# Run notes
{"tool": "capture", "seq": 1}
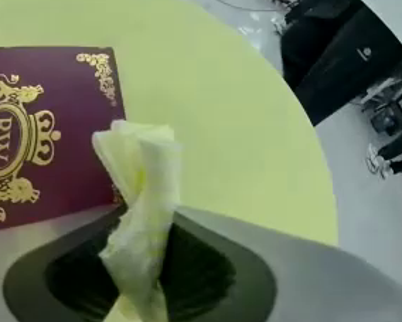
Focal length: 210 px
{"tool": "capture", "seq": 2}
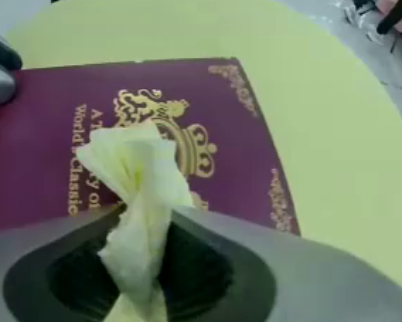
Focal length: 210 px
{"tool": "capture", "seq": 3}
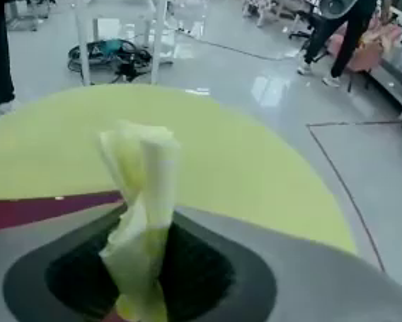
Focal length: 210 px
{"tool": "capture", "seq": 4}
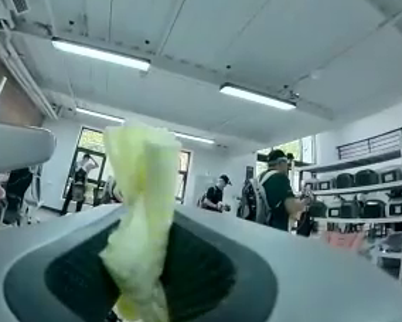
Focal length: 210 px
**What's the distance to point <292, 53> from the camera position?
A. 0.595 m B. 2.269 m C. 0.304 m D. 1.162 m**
B.

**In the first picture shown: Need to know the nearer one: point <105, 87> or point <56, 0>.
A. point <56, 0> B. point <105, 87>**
B.

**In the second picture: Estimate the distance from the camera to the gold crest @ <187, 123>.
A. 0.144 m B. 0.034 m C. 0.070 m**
A.

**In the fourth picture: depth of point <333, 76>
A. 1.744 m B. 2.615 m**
B.

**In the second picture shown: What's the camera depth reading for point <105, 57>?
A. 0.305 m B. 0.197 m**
B.

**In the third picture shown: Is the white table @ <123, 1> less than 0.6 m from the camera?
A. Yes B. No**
B.

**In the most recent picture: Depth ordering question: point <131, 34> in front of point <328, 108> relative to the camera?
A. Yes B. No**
A.

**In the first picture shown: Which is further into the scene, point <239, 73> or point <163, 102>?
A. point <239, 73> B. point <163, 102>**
A.

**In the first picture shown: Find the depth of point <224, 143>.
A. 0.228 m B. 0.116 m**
A.

